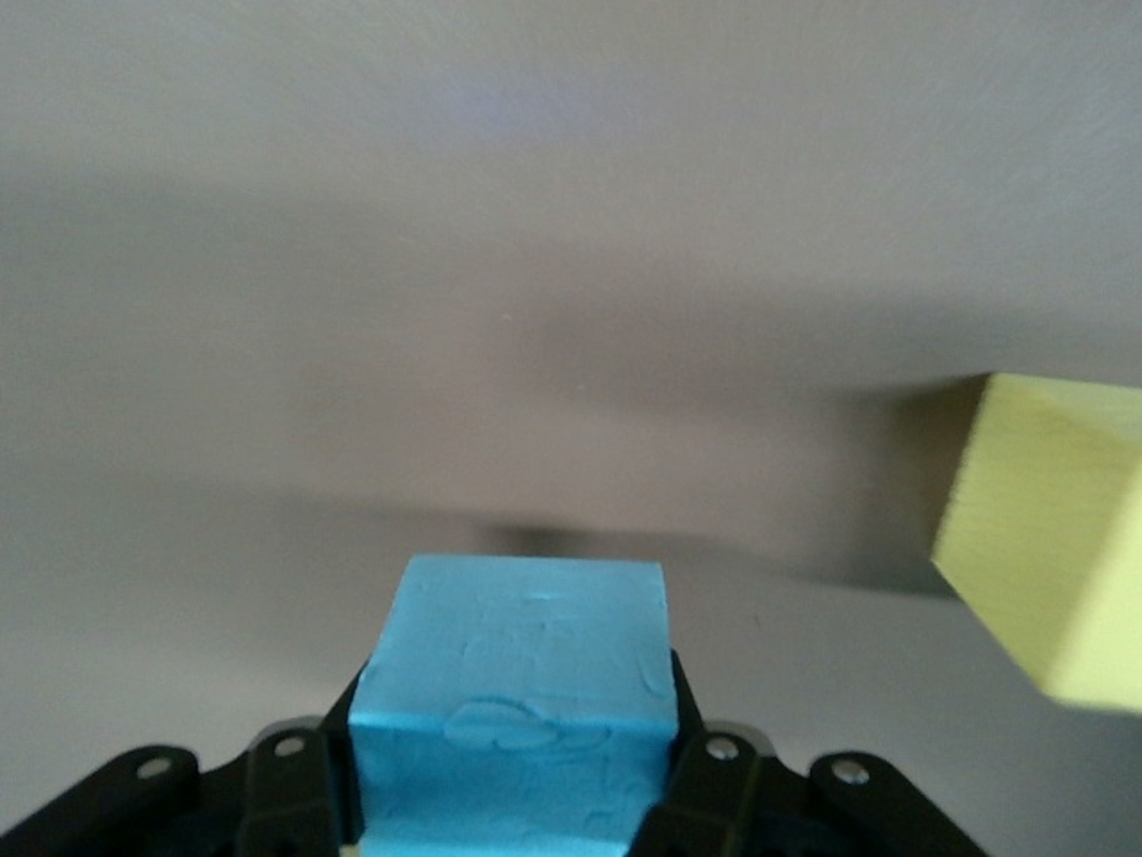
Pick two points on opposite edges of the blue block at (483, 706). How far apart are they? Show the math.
Real size ≈ 5.8 cm
Opposite edges: (352, 706), (675, 706)
Size in the image = 675 - 352 = 323 px
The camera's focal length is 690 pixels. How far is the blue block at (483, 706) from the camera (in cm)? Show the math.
Distance from the camera = focal length * real size / size in the image = 690 * 5.8 / 323 = 12.4 cm
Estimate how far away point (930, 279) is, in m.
0.184
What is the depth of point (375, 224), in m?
0.184
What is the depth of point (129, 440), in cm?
20.9
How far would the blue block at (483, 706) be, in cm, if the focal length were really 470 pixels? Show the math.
Distance from the camera = focal length * real size / size in the image = 470 * 5.8 / 323 = 8.4 cm
